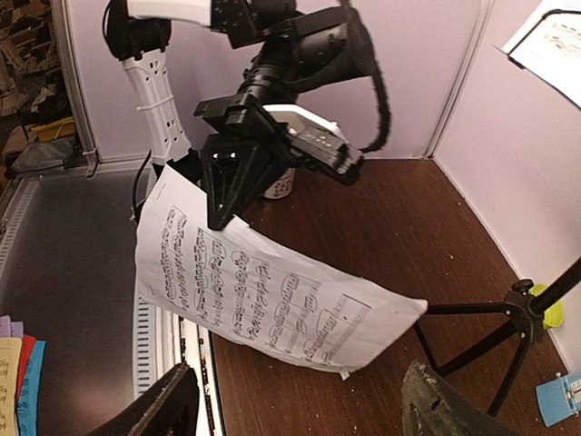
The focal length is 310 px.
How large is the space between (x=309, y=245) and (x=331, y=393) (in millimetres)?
291

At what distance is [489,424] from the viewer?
49 millimetres

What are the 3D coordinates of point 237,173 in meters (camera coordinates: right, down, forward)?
(-0.046, -0.034, 0.243)

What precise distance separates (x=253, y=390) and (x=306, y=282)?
270 mm

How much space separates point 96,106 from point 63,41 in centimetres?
18.6

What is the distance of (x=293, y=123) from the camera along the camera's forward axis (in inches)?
9.12

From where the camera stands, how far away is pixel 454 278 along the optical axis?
0.595 m

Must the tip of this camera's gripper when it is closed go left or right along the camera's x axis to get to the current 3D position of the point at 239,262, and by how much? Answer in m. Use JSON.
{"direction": "left", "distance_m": 0.050}

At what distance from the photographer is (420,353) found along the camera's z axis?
47.2 cm

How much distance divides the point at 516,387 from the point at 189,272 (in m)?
0.616

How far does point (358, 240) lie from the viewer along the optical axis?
639mm

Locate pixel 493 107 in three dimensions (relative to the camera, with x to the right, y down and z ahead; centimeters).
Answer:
(53.7, -29.2, 67.8)

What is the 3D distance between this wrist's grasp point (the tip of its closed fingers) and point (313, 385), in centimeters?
38.9

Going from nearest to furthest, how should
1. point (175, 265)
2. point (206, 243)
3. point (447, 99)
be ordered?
point (206, 243), point (175, 265), point (447, 99)

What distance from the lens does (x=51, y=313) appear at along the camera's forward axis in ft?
1.355

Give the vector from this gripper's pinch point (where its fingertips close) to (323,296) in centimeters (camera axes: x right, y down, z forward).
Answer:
(2.2, 1.2, 15.4)

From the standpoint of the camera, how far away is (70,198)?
0.603 m

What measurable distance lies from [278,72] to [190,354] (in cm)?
41.2

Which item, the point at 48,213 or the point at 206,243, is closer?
the point at 206,243

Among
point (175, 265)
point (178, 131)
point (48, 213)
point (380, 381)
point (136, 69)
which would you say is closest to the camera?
point (175, 265)

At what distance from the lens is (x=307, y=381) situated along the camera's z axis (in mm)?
426

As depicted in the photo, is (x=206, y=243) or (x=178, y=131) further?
(x=178, y=131)

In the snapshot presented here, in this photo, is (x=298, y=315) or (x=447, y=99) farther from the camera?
(x=447, y=99)

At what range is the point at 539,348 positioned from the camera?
18.96 inches

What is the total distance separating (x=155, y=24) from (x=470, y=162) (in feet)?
2.781

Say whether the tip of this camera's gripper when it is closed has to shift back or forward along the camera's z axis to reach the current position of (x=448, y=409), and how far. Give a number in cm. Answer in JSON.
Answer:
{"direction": "back", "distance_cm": 3.3}

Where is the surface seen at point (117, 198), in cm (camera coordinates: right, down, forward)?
(-40.3, -3.9, 62.2)
